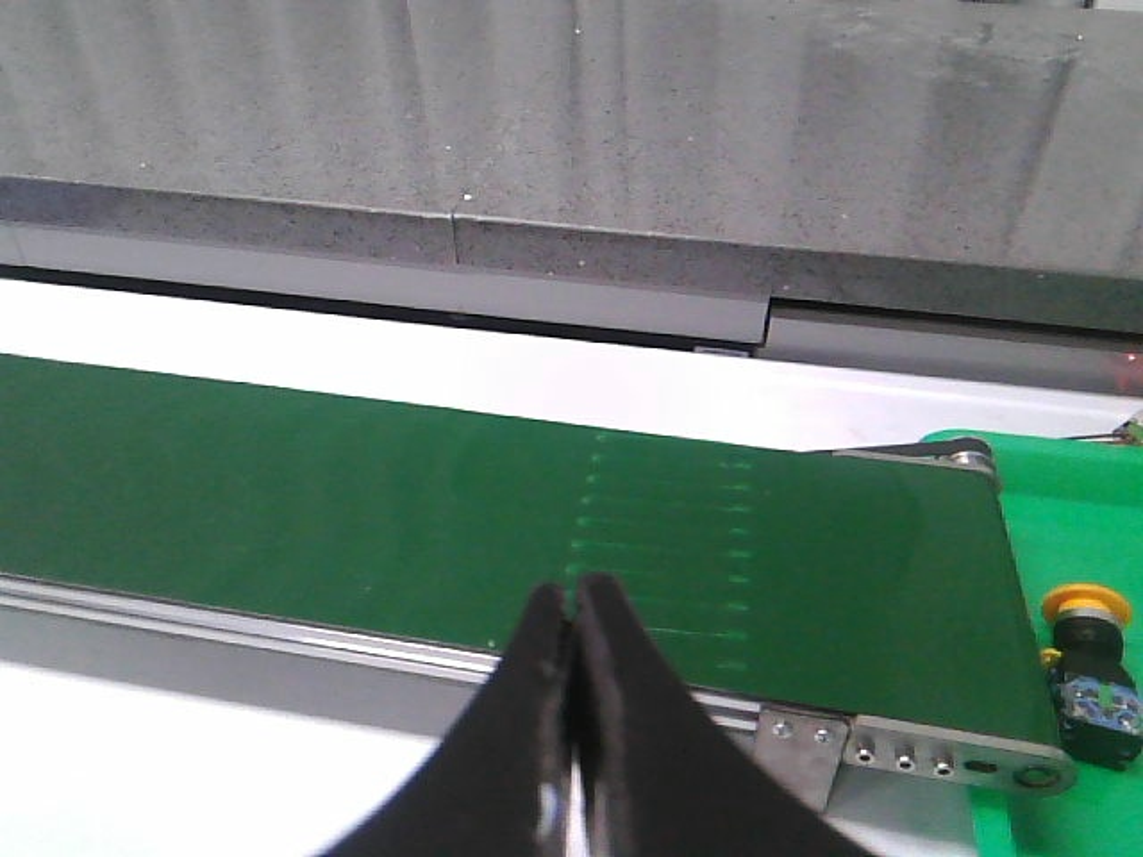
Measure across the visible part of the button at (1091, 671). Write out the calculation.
Actual size ~ 8.3 cm
Endpoints: (1080, 584), (1104, 766)
Size in the image = sqrt((1104 - 1080)**2 + (766 - 584)**2) = 184 px
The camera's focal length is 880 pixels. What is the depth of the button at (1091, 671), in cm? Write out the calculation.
Depth = focal length * actual size / size in the image = 880 * 8.3 / 184 = 39.7 cm
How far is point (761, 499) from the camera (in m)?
0.427
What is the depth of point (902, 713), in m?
0.339
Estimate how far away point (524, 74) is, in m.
0.830
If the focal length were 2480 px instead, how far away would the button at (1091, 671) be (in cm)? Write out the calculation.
Depth = focal length * actual size / size in the image = 2480 * 8.3 / 184 = 111.9 cm
